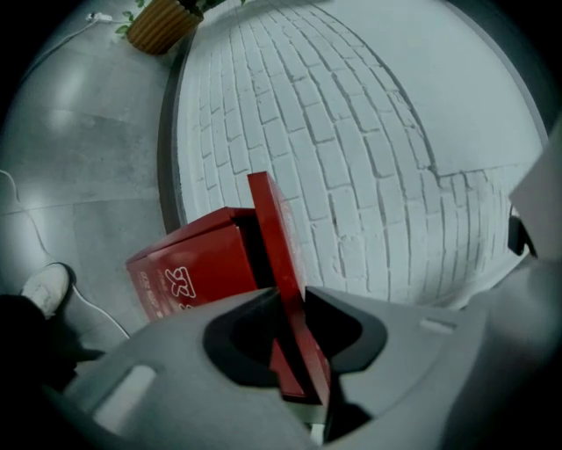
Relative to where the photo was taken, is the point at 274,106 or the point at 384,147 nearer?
the point at 384,147

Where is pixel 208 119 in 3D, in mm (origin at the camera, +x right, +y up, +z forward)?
(-294, 409, 396)

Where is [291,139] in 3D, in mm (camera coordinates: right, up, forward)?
(22, 233, 325)

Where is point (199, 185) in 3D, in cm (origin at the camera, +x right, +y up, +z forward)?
(-31.8, 15.1, 44.3)

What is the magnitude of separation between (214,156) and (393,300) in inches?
29.34

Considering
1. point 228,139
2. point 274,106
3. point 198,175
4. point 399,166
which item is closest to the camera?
point 399,166

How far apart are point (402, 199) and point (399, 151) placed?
4.93 inches

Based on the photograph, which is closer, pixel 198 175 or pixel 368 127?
pixel 368 127

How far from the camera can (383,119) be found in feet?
0.802

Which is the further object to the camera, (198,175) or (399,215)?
(198,175)

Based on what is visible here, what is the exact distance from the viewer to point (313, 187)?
329 mm

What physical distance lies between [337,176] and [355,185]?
50 mm

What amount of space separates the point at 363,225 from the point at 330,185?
0.131 meters

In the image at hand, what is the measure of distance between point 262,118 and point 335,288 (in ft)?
1.807

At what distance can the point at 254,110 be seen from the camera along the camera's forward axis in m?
0.340

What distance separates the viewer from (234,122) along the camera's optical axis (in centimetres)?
36.5

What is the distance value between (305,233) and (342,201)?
0.417 feet

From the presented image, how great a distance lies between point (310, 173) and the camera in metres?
0.326

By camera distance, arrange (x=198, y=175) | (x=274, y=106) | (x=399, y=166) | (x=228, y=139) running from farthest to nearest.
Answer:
(x=198, y=175) → (x=228, y=139) → (x=274, y=106) → (x=399, y=166)

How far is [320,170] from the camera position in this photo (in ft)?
1.042

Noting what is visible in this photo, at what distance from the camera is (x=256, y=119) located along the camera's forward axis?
34.2 centimetres

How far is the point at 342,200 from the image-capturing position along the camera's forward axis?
31.3cm

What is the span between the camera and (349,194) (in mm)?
306
